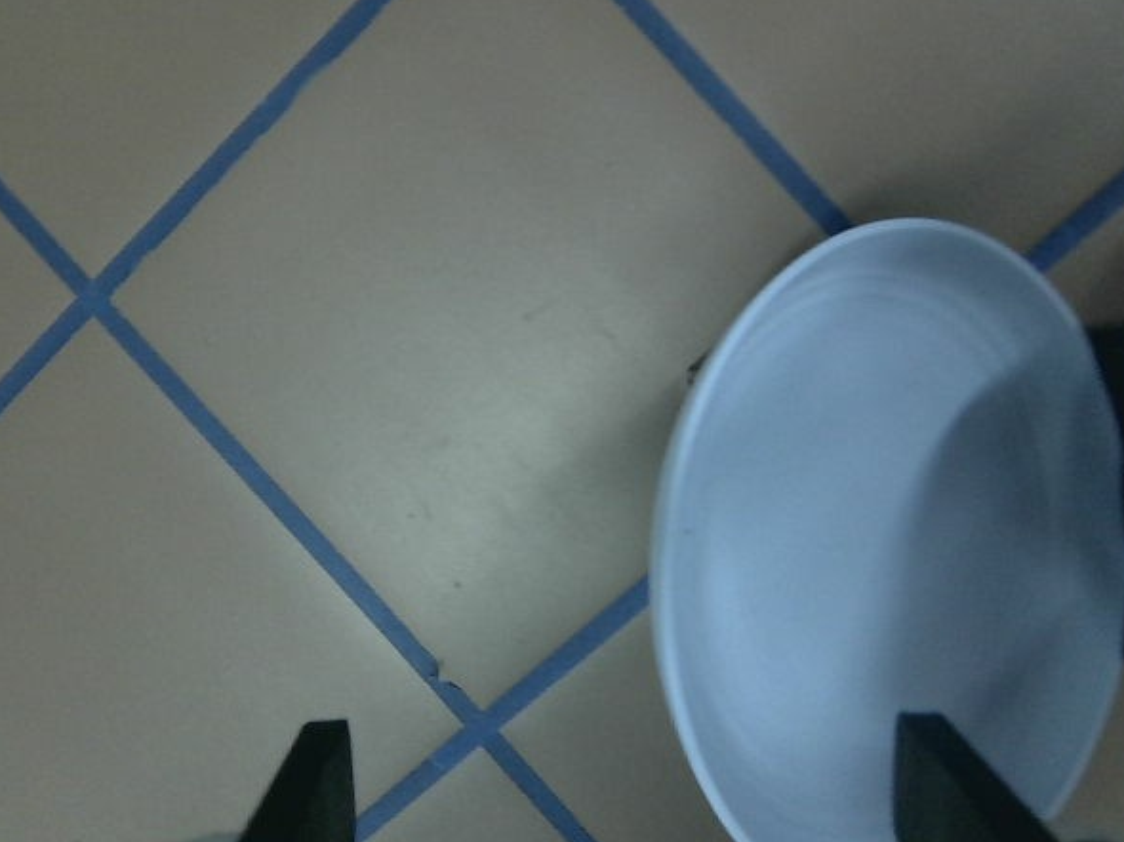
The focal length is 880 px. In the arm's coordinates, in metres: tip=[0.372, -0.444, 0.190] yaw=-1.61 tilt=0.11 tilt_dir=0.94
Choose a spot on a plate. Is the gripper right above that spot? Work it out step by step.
Plate: at (888, 528)
Going straight down, the gripper lands at: (625, 539)
Gap right in the image ≈ 0.092 m
Gap up in the image ≈ 0.009 m
Image right, in the arm's axes = (cos(yaw), sin(yaw)) = (cos(-1.61), sin(-1.61)) = (-0.039, -0.999)
Image up, in the arm's axes = (-sin(yaw), cos(yaw)) = (0.999, -0.039)
Move = gap right × image right + gap up × image up = 0.092 × (-0.039, -0.999) + 0.009 × (0.999, -0.039) = (0.005, -0.092) m
Goal = tip + move = (0.372, -0.444) + (0.005, -0.092) = (0.377, -0.536) m
Distance to move = √(0.005² + (-0.092)²) = 0.092 m
Lined up (within 0.02 m)? 0.092 ≥ 0.02, so no
